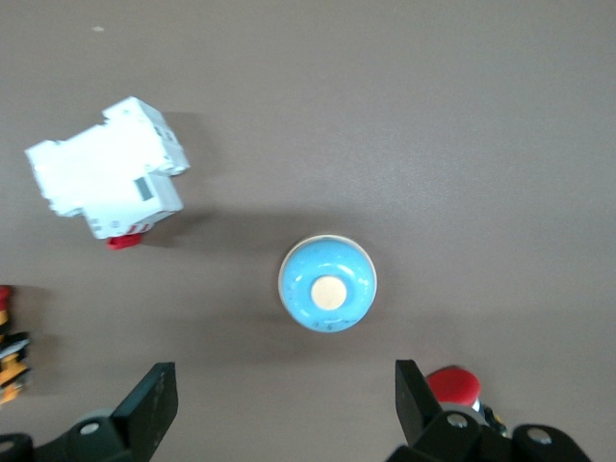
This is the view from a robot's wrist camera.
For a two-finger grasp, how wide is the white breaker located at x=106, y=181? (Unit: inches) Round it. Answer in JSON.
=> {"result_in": 3}
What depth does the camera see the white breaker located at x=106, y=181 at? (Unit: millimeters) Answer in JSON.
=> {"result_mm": 218}
